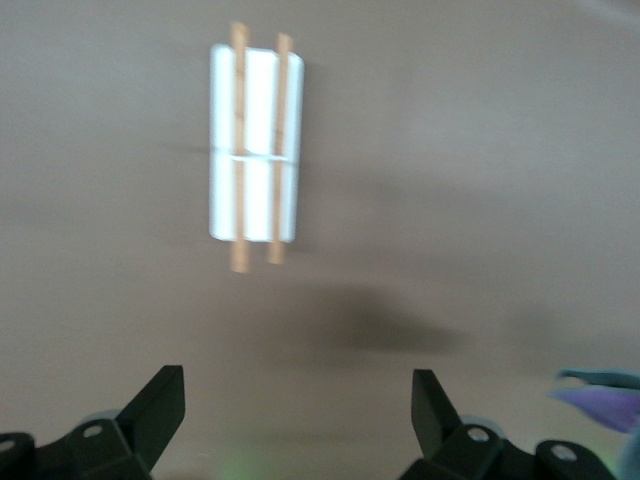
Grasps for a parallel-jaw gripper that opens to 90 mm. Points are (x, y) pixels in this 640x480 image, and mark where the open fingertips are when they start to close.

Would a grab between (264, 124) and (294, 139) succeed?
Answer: Yes

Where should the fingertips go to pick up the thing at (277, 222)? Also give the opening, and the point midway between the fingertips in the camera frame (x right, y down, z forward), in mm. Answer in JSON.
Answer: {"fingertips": [[259, 156], [292, 157]], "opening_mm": 37, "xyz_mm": [-53, -98, 436]}

